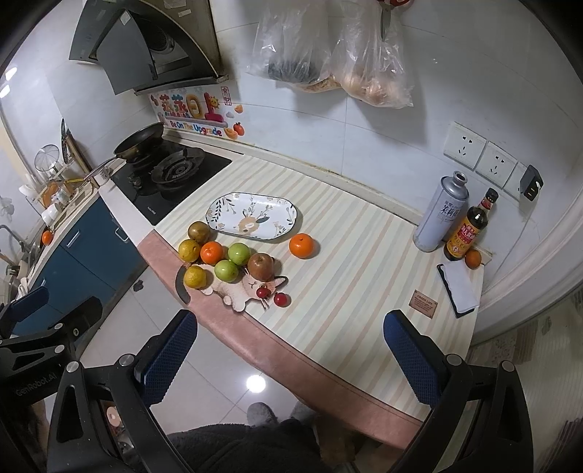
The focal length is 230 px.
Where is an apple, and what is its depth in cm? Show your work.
Pixel: (225, 270)
Opposite edges: (216, 264), (236, 277)
Size in the image = sqrt((236 - 216)**2 + (277 - 264)**2) = 24 px
Physical size ~ 5.9 cm
Distance = focal length * physical size / size in the image = 230 * 5.9 / 24 = 56.5 cm
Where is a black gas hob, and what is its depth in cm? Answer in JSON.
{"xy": [163, 176], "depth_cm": 81.5}
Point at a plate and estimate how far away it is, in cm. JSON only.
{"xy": [259, 217], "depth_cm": 65.8}
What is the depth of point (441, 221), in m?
0.46
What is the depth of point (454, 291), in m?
0.47
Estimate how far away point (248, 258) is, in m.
0.56
